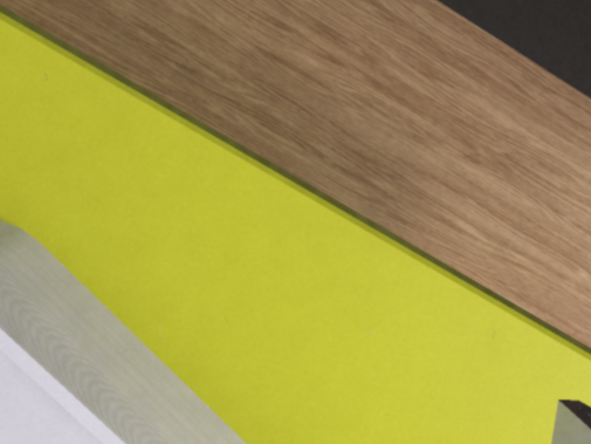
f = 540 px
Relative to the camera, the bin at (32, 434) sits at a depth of twenty-two centimetres.
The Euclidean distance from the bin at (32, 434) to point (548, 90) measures one hundred fifteen centimetres.
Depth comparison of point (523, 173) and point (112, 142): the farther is point (523, 173).
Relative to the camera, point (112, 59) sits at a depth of one hundred seven centimetres.
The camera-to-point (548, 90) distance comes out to one hundred twelve centimetres.
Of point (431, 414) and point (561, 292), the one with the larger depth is point (561, 292).
